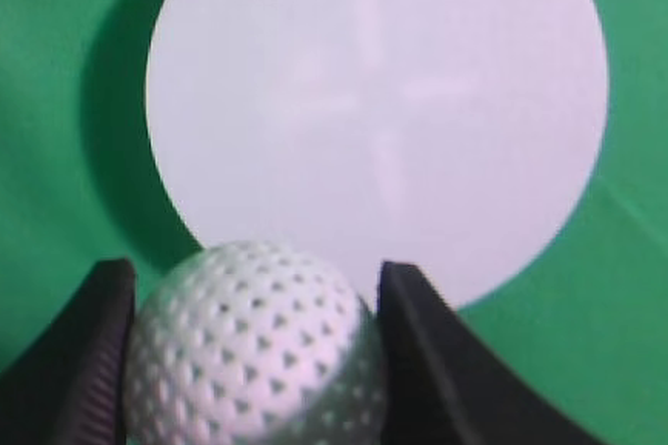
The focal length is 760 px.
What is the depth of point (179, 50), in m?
0.196
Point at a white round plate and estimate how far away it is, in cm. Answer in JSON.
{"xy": [376, 80], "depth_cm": 19.8}
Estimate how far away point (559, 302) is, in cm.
20.3
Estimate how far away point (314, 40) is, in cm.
19.7
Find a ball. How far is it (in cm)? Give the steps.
Location: (256, 393)
Opposite edges: (125, 381), (384, 381)
Apparent size = 384 − 125 = 259 px
Real size ≈ 3.4 cm
Distance = focal length × real size / apparent size = 760 × 3.4 / 259 = 10.0 cm
